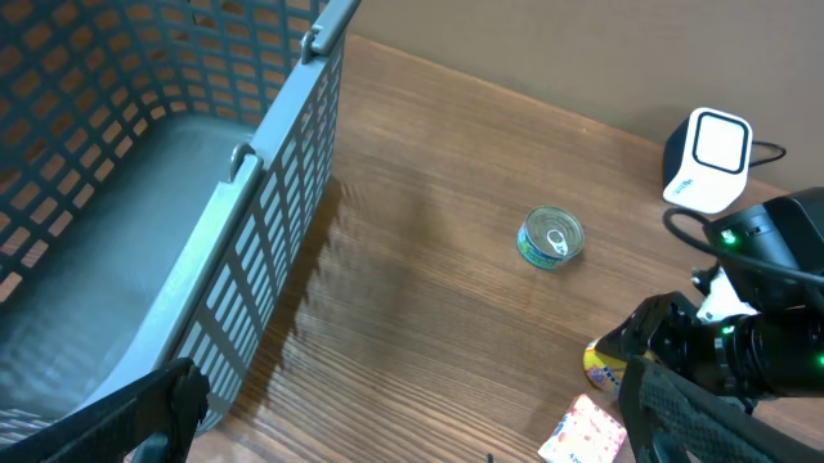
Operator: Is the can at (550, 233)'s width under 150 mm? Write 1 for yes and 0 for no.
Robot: 1
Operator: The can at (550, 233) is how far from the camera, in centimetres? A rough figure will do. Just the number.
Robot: 51
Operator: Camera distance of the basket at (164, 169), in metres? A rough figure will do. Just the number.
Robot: 0.49
